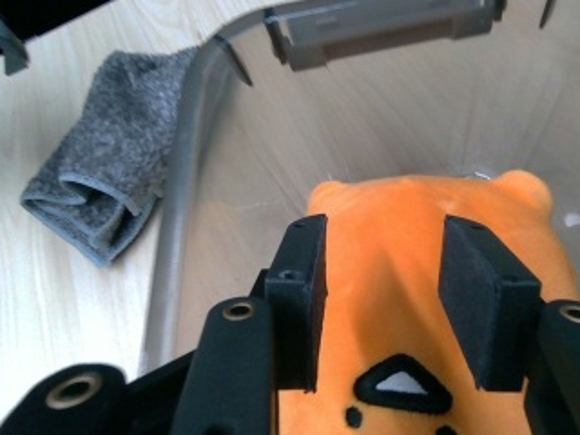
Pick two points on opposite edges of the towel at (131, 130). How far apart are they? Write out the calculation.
Real size: about 17.0 cm
Edge pixels: (65, 238), (180, 51)
Size in pixels = sqrt((180 - 65)^2 + (238 - 51)^2) = 220 px
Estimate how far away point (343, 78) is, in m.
0.31
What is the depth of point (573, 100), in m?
0.16
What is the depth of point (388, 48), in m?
0.18
